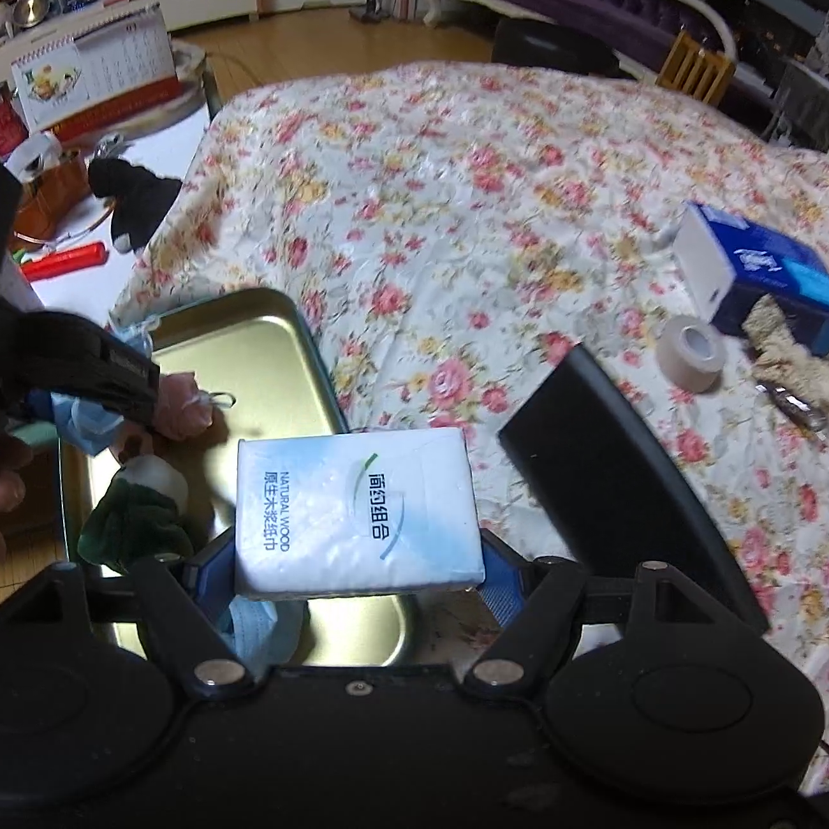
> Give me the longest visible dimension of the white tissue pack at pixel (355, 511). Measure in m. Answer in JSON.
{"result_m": 0.063}
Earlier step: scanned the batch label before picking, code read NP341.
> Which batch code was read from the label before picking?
The batch code read was NP341.
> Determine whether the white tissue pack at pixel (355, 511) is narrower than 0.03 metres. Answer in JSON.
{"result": false}
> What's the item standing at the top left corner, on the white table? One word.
Calendar
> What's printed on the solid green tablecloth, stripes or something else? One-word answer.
Flowers
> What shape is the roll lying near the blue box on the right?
Short cylinder with a hole
